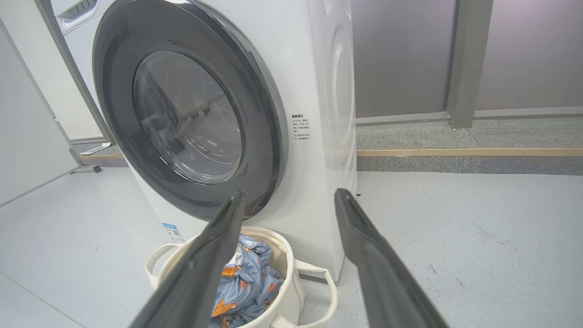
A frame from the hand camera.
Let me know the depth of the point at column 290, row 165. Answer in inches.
17.9 inches
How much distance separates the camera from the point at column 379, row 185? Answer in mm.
995 millimetres
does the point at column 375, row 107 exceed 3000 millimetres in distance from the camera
no
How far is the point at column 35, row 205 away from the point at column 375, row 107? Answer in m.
2.407 metres
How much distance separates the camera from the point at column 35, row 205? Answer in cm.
154.2 centimetres
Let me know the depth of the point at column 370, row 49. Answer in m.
1.097 metres
